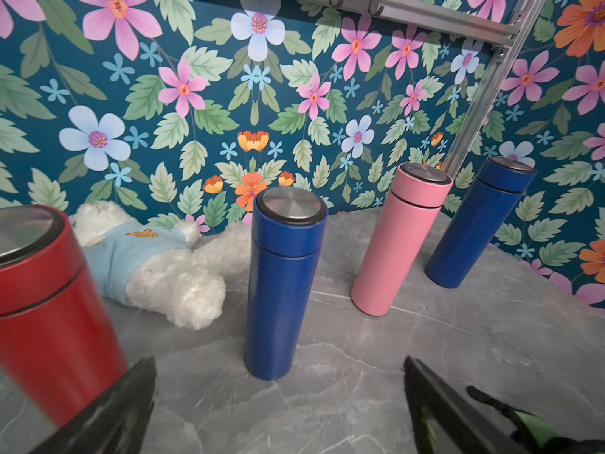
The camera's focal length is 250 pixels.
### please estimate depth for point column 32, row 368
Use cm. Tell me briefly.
Relative to the camera, point column 32, row 368 sits at a depth of 15.5 cm.

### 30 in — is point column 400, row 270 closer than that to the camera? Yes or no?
Yes

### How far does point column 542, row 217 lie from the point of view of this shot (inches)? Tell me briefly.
The camera sees point column 542, row 217 at a depth of 24.7 in.

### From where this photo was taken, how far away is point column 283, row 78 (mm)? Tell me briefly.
The estimated depth of point column 283, row 78 from the camera is 449 mm.

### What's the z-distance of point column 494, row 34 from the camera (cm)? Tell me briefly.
Point column 494, row 34 lies at roughly 57.6 cm from the camera.

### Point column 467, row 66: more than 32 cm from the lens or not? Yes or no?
Yes

